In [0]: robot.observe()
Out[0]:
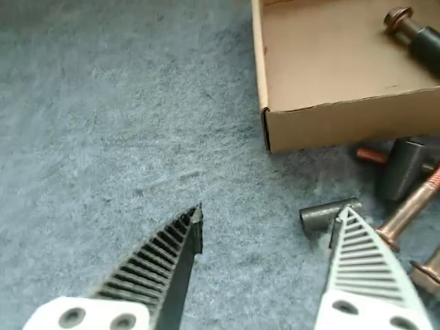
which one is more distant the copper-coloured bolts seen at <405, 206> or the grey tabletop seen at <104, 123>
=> grey tabletop
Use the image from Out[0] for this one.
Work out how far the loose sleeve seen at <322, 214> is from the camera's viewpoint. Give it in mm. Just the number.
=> 178
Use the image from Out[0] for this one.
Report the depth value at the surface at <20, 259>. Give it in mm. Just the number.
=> 232
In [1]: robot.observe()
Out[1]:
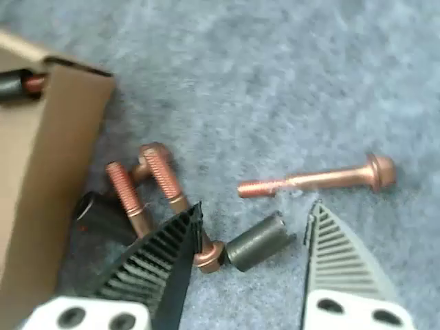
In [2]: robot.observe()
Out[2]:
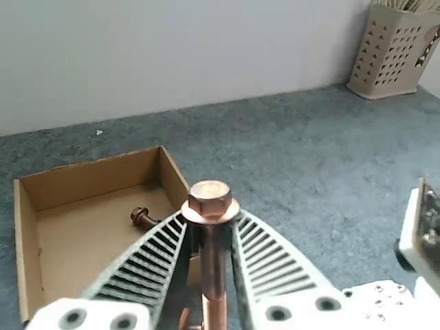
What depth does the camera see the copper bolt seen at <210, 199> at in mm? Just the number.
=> 110
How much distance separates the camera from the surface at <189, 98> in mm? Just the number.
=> 523
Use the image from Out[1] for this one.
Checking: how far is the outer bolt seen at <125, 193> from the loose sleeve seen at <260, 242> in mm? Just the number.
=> 76
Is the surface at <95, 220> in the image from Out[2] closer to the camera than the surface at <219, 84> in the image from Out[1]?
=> No
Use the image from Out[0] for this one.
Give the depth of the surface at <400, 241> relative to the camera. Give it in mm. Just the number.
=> 178
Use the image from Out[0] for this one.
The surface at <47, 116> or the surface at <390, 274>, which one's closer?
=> surface at <390, 274>
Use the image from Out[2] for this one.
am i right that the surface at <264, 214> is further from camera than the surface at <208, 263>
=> Yes
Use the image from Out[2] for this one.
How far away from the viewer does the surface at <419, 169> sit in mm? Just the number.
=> 454
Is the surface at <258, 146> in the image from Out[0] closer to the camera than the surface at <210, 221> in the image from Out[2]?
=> No
